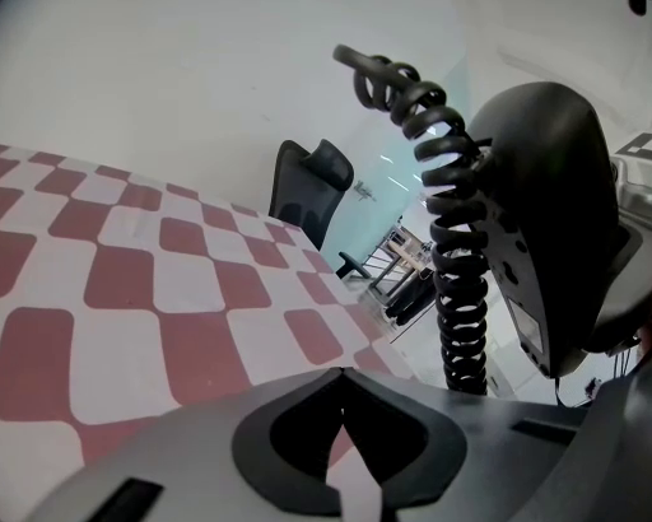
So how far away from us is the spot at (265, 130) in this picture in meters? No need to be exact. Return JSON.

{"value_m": 0.81}

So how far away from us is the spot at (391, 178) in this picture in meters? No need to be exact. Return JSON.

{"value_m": 1.47}

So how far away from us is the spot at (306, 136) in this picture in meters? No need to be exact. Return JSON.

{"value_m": 0.93}

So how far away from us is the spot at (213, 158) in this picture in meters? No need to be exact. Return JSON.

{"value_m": 0.76}

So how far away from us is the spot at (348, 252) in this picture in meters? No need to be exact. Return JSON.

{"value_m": 1.84}

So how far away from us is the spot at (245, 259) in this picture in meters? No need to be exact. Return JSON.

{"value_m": 0.29}

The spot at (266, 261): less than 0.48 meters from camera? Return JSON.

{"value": true}

